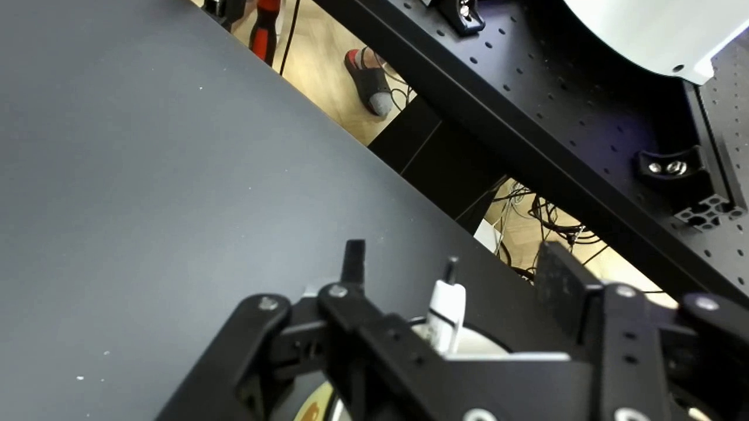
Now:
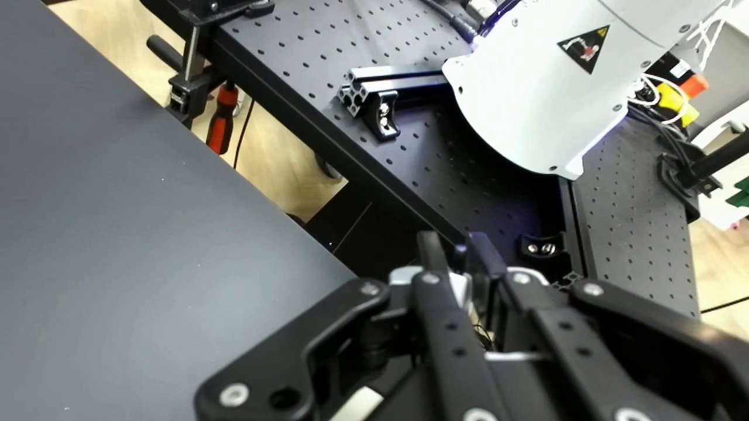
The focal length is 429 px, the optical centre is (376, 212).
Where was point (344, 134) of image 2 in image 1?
[416, 26]
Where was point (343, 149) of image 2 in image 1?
[413, 47]
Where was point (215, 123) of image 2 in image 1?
[256, 34]
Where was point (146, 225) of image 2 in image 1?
[185, 141]
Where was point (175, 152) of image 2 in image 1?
[213, 57]
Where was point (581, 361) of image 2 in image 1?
on the gripper
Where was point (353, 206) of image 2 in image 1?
[413, 132]
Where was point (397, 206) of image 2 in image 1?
[481, 118]
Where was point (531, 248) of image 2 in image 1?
[653, 167]
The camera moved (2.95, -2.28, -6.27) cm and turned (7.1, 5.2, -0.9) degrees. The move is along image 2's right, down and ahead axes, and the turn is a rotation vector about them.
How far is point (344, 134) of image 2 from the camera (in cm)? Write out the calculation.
In image 1: (416, 26)
Lens distortion: small
Without the rotation = (416, 26) rotated by (-7.1, -5.2, 0.9) degrees = (378, 87)
Parallax in y = 87 - 134 = -47 px
Pixels from centre = 87 - 212 = -125 px
Depth = (focal length · move down - pixels from centre · move ahead) / parallax = (429 · (-2.28) - (-125) · (-6.27)) / (-47) = (-978.12 - 783.75) / (-47) = -1761.87 / (-47) = 37.5 cm
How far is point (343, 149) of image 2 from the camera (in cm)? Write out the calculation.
In image 1: (413, 47)
Lens distortion: small
Without the rotation = (413, 47) rotated by (-7.1, -5.2, 0.9) degrees = (375, 106)
Parallax in y = 106 - 149 = -43 px
Pixels from centre = 106 - 212 = -106 px
Depth = (focal length · move down - pixels from centre · move ahead) / parallax = (429 · (-2.28) - (-106) · (-6.27)) / (-43) = (-978.12 - 664.62) / (-43) = -1642.74 / (-43) = 38.2 cm
